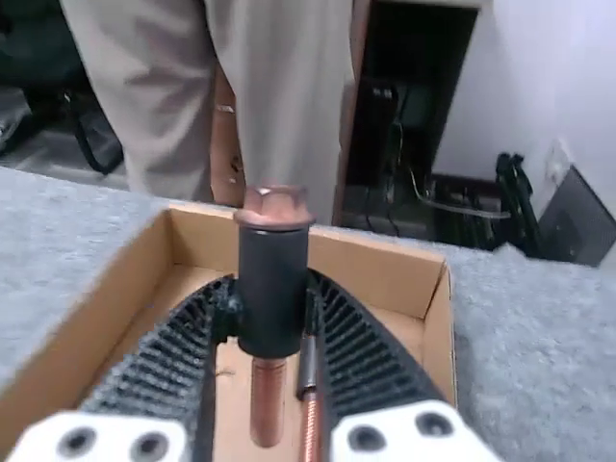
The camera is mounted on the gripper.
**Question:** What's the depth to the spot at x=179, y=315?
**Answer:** roughly 10.5 cm

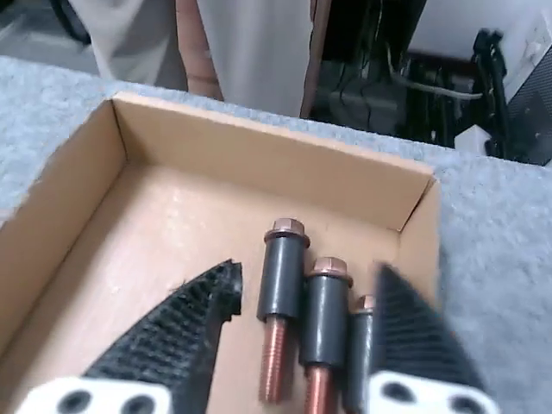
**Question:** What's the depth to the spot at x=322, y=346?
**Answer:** roughly 14.5 cm

